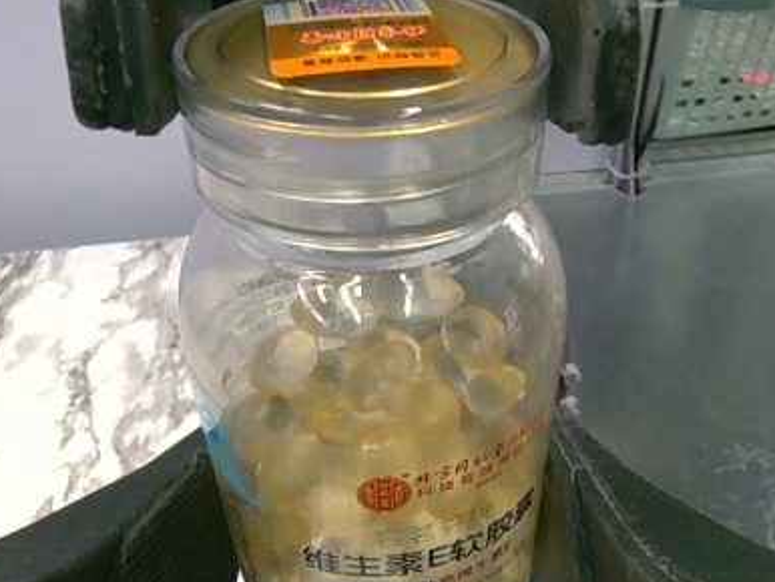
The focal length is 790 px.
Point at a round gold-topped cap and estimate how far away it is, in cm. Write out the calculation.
Position in the image: (227, 79)
Edges: (175, 59), (549, 59)
Apparent span = 549 − 175 = 374 px
True span ≈ 3.7 cm
Depth = focal length × true span / apparent span = 790 × 3.7 / 374 = 7.8 cm
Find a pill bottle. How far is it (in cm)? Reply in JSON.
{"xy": [374, 275], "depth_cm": 8.2}
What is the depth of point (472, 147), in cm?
7.4
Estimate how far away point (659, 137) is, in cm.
84.9
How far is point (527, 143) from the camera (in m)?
0.080
